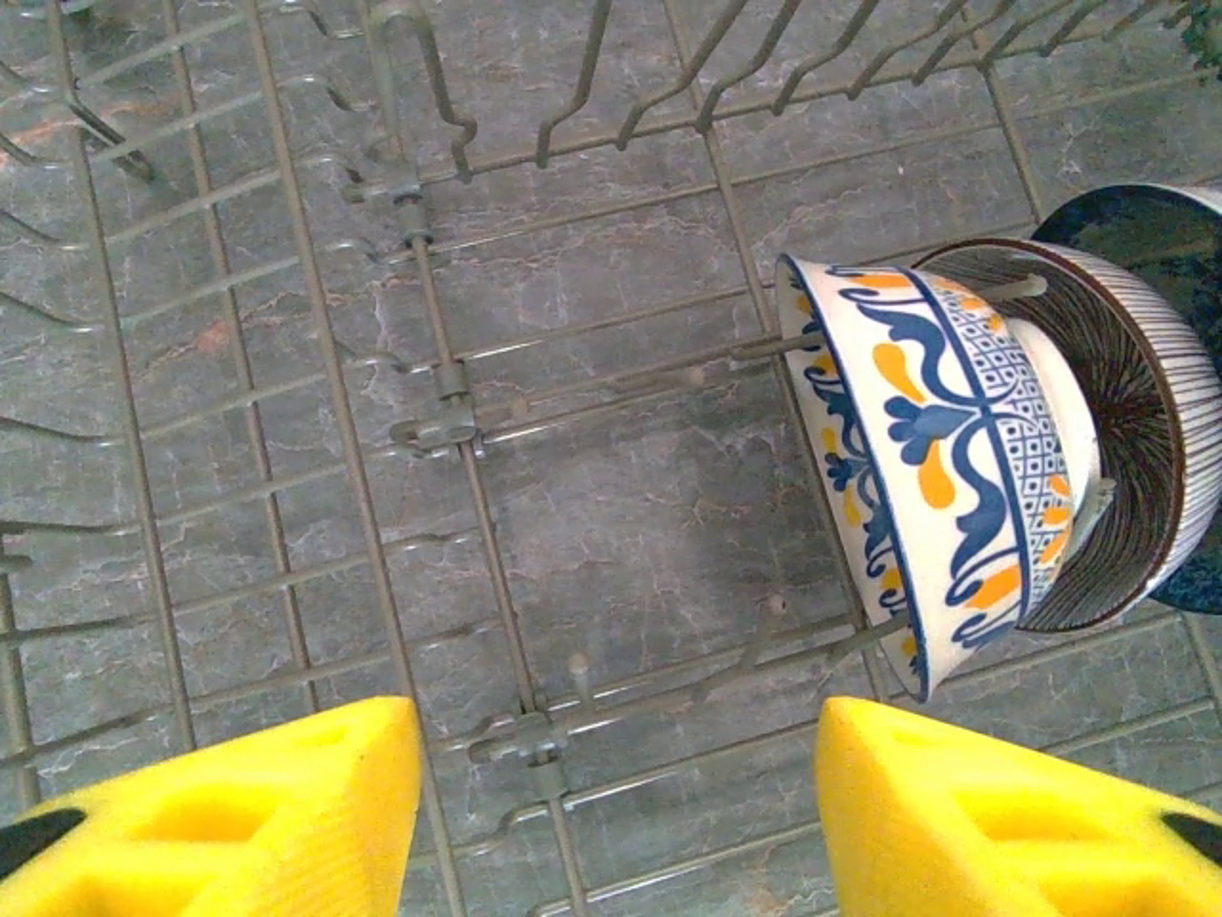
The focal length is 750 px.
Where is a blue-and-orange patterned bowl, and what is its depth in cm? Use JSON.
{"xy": [927, 415], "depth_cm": 15.2}
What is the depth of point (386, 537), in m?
0.27
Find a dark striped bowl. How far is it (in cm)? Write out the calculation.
Position in the image: (1142, 371)
Endpoints: (1047, 245), (1145, 595)
Apparent size = sqrt((1145 - 1047)^2 + (595 - 245)^2) = 363 px
Physical size: about 8.7 cm
Distance from the camera = focal length * physical size / apparent size = 750 * 8.7 / 363 = 18.0 cm
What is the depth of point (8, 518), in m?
0.27
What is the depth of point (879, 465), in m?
0.15
